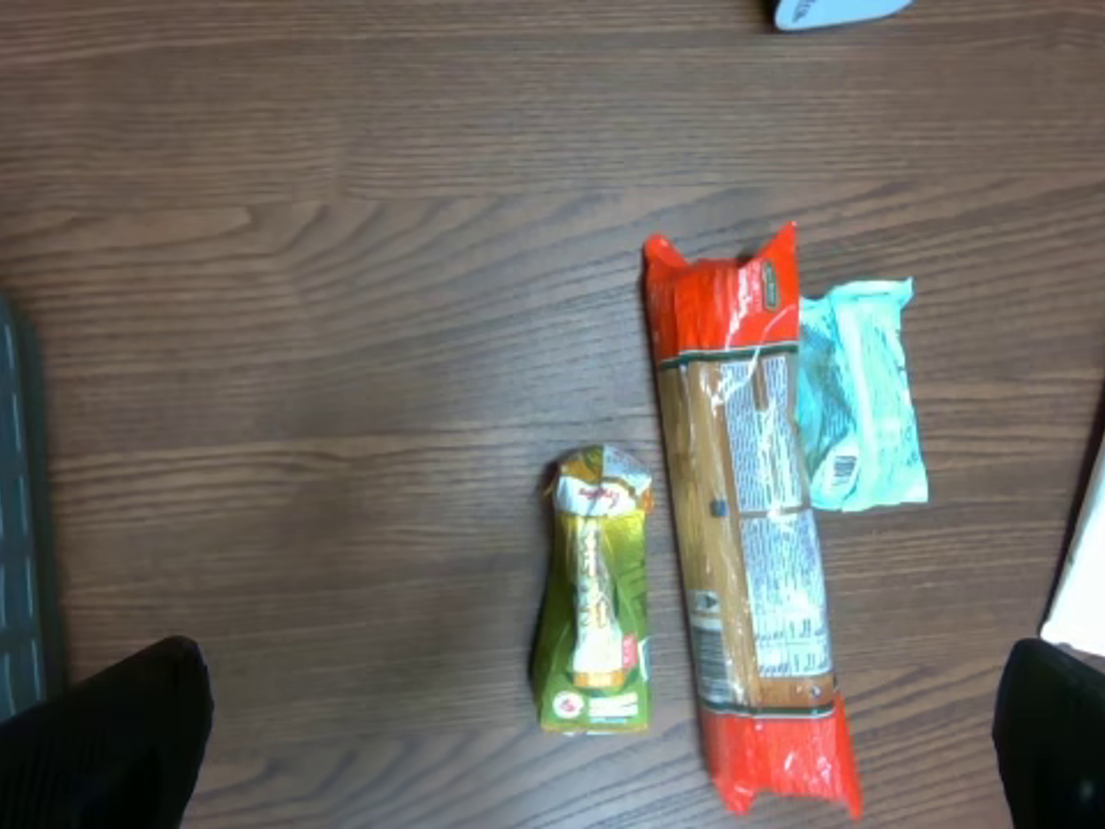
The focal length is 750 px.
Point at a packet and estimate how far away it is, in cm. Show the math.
Position in the image: (721, 302)
Opposite edges: (677, 534), (814, 518)
Apparent size = sqrt((814 - 677)^2 + (534 - 518)^2) = 138 px
Physical size: about 7.0 cm
Depth = focal length * physical size / apparent size = 750 * 7.0 / 138 = 38.0 cm
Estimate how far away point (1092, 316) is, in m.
0.455
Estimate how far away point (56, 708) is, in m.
0.073
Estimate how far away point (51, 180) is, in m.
0.375
